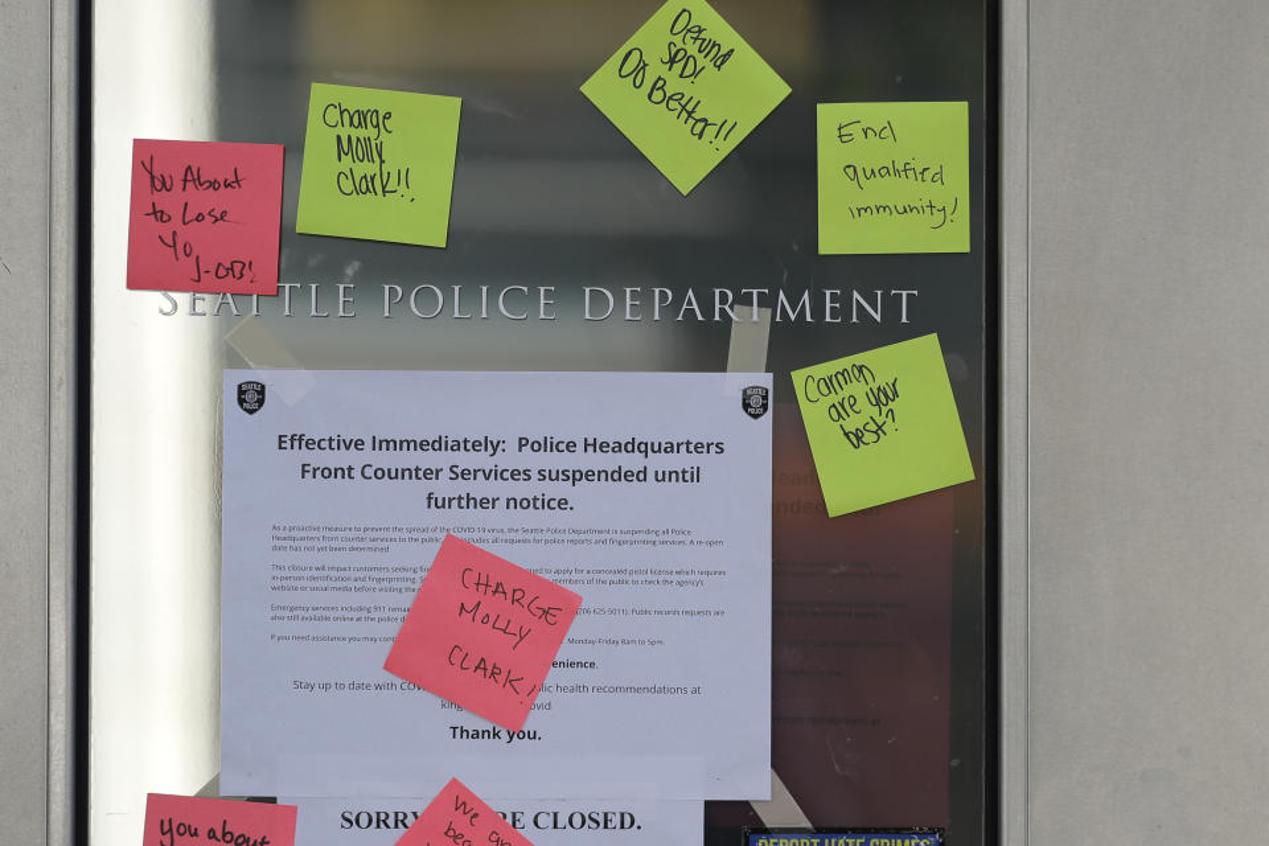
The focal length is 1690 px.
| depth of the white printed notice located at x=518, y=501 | 86.6 centimeters |
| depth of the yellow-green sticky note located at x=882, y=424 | 86.2 centimeters |
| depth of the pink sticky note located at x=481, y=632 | 86.3 centimeters |
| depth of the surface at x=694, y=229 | 86.5 centimeters |
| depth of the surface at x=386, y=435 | 86.4 centimeters |
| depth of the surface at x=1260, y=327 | 85.8 centimeters |
